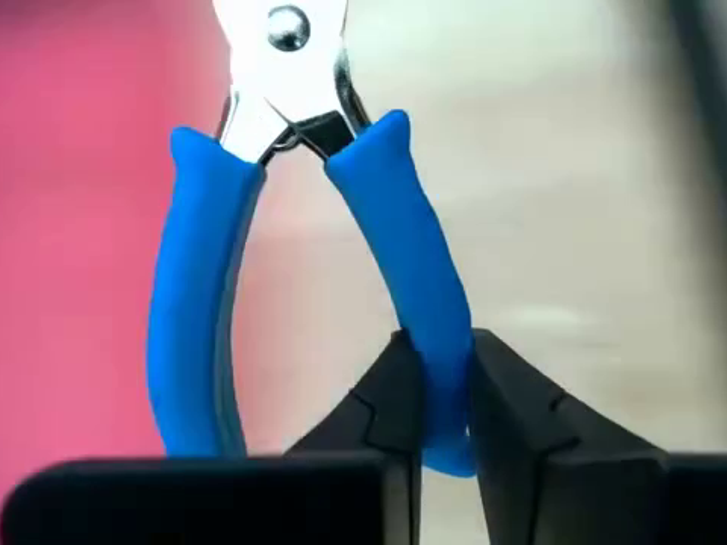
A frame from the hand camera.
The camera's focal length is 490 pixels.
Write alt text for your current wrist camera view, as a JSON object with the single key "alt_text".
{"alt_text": "A black robot gripper holding one blue handle of a pair of pliers above a blurred pink and beige background"}
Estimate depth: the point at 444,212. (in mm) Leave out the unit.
187
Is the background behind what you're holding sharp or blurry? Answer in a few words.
Blurry and out of focus
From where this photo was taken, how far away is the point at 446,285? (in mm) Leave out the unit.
91
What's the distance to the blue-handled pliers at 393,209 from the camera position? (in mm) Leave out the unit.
87
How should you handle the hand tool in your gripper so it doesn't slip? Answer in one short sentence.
Keep a firm grip on the handle and move slowly, since the tool could swing or open while held by one side.
